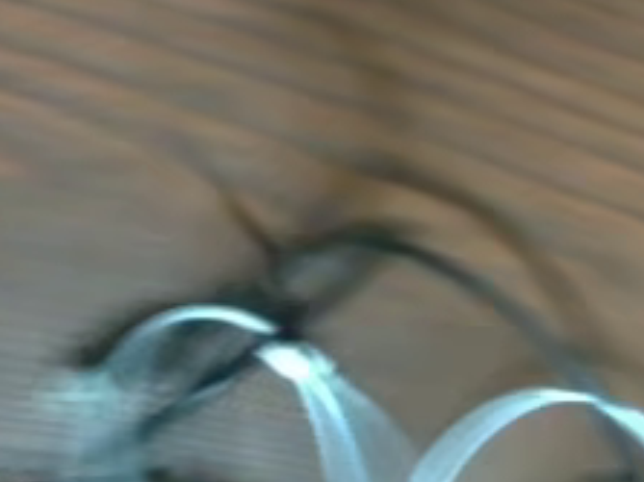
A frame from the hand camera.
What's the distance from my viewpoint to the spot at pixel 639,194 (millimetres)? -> about 284 millimetres
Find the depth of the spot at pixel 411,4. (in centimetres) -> about 28.1 centimetres
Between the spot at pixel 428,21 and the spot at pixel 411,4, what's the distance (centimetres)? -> about 0.7 centimetres
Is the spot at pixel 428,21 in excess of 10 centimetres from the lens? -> yes
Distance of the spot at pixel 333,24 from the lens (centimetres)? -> about 27.9 centimetres
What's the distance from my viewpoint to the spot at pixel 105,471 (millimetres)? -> about 274 millimetres
